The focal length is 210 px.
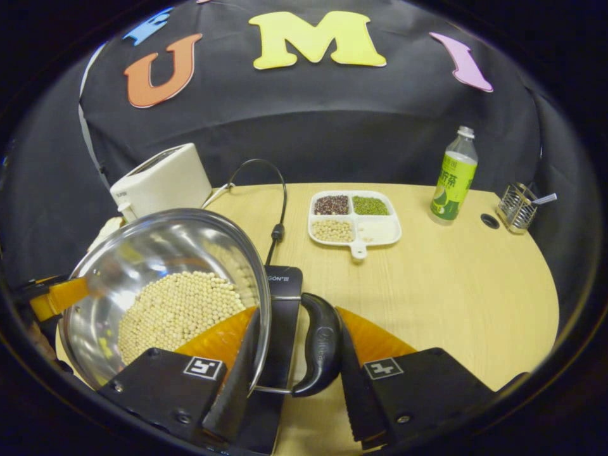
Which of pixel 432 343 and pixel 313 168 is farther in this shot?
pixel 313 168

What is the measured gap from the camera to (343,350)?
9.0cm

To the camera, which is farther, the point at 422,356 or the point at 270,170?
the point at 270,170

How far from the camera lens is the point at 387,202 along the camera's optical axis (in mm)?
388

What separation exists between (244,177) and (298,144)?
0.206 m

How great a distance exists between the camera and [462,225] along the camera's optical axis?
1.087 feet

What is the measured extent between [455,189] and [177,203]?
1.700 feet

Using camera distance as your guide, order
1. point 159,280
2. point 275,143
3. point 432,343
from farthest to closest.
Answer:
point 275,143 > point 159,280 > point 432,343

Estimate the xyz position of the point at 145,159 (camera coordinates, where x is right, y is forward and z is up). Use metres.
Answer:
(-0.538, 0.505, 0.272)

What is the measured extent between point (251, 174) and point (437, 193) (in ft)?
1.686

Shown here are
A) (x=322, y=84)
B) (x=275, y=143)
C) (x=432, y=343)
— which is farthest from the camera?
(x=275, y=143)

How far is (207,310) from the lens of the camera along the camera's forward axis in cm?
18.4

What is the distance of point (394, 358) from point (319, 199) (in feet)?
1.240

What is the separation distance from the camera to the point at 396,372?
0.055 metres

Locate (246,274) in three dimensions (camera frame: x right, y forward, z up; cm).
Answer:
(-5.5, 18.5, -5.0)

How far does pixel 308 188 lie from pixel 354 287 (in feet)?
0.967

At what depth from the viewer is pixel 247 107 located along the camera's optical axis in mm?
455

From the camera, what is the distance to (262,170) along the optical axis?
59.8 centimetres

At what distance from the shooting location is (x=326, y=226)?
1.165 feet

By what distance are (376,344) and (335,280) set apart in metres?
0.193

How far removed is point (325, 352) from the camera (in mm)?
91

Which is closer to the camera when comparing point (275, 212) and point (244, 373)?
point (244, 373)

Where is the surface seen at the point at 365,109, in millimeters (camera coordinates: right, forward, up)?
(171, 447, 363)
